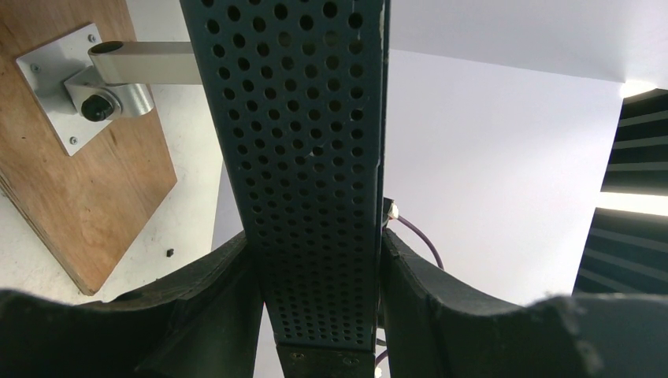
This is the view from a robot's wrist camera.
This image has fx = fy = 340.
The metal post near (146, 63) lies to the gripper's left.
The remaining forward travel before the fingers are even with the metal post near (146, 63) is 0.20 m.
